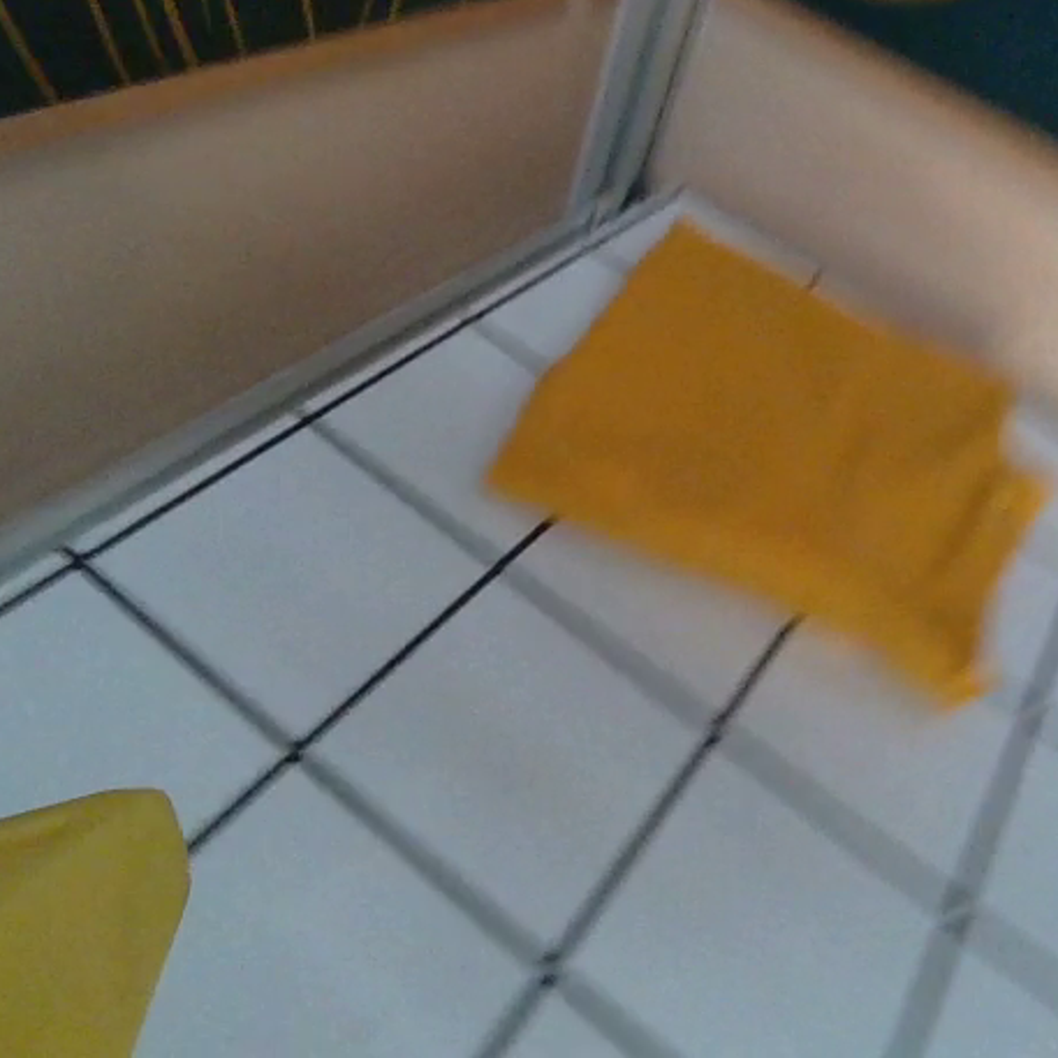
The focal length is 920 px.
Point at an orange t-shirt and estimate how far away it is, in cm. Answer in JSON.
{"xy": [767, 445], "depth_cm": 40.7}
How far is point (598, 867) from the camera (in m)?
0.28
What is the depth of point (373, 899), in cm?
26.0
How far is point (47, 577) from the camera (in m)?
0.29
